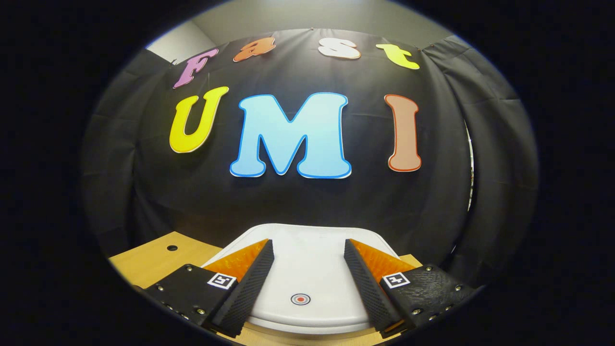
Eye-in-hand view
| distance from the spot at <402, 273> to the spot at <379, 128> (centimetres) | 44.4 |
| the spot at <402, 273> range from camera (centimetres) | 6.4 |
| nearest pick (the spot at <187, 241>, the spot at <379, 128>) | spot at <379, 128> |
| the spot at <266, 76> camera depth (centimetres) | 42.0 |
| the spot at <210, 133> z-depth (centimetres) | 42.6 |
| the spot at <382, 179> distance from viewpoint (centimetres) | 42.9 |
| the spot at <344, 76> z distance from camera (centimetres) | 40.7 |
